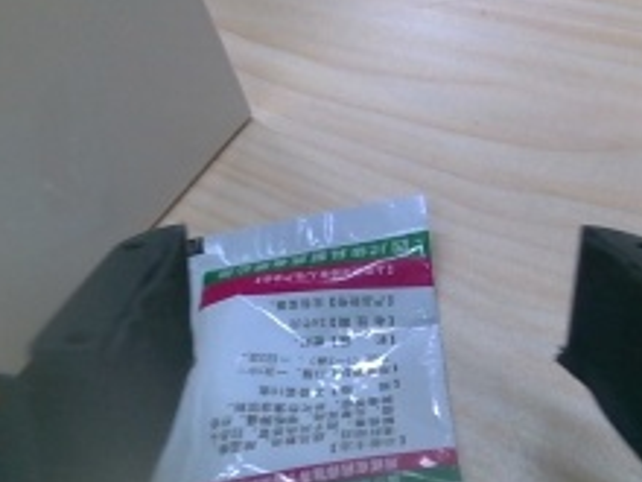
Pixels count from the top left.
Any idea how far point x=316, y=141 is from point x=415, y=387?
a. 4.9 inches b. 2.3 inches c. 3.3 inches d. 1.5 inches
c.
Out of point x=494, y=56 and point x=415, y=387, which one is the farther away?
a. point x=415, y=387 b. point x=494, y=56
b.
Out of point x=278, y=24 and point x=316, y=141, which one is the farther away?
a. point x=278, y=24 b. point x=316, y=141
a.
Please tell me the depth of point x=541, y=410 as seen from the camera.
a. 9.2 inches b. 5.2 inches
b.
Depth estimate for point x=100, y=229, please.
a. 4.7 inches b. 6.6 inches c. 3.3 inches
b.
